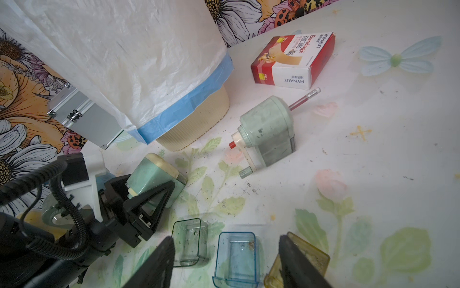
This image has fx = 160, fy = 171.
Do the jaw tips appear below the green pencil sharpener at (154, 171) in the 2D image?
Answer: yes
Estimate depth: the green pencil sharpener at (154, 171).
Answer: about 25.5 cm
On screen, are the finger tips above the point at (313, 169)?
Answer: no
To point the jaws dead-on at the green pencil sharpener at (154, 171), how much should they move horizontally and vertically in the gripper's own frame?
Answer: left: 11.5 cm, down: 5.4 cm
